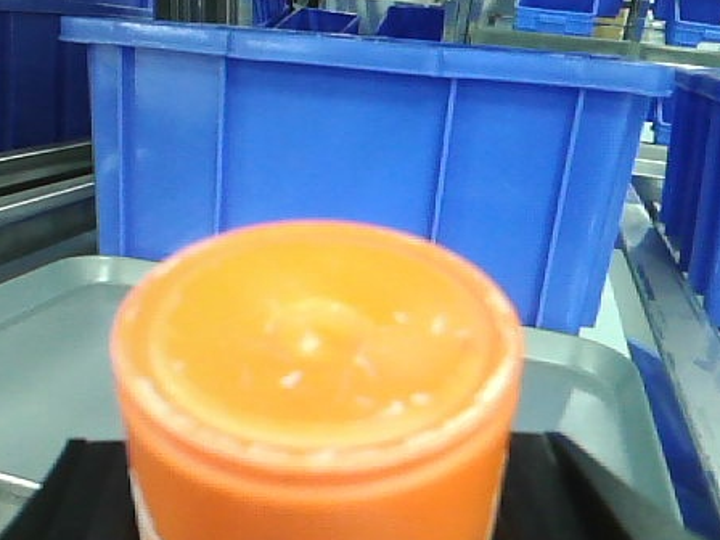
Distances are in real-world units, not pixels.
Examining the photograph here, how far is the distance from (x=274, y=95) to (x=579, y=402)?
24.4cm

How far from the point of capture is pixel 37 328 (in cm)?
43.1

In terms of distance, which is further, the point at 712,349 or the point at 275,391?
the point at 712,349

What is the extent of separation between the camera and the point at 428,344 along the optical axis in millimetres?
85

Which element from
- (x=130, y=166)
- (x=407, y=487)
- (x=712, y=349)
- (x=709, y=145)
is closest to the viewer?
(x=407, y=487)

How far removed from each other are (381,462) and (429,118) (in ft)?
1.307

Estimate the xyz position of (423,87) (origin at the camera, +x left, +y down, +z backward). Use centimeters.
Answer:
(-3.5, -10.3, -44.8)

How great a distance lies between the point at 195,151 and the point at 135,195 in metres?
0.053

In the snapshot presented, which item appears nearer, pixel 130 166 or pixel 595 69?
pixel 595 69

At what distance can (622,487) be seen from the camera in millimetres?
94

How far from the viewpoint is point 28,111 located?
2.782 ft

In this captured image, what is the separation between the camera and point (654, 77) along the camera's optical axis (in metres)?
0.408

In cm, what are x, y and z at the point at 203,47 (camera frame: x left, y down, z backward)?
(9.1, -13.0, -45.5)

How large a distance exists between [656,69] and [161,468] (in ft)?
1.276

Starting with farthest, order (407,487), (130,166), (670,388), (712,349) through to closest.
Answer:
(130,166), (712,349), (670,388), (407,487)

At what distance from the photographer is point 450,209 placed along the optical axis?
0.472 metres

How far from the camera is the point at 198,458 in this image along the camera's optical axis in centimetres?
7.3

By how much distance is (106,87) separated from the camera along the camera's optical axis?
1.592ft

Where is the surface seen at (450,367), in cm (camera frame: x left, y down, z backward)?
(-0.9, 1.0, -8.3)

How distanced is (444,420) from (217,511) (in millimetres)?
23

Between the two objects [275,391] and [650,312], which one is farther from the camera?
[650,312]

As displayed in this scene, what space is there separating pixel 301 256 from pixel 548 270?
1.276 feet

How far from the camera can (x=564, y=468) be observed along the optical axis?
10.1 centimetres
